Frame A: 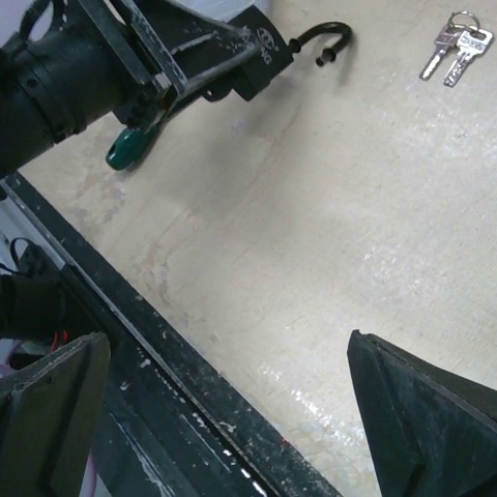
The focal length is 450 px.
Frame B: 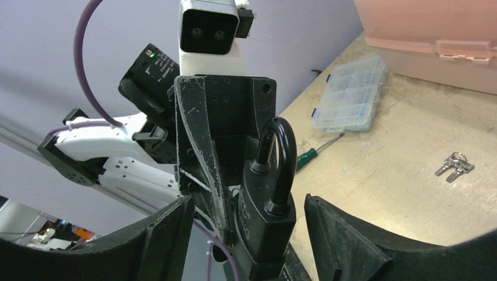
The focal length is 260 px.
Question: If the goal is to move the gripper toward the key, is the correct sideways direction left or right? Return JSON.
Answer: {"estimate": "right"}

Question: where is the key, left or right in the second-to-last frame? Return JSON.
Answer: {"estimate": "right"}

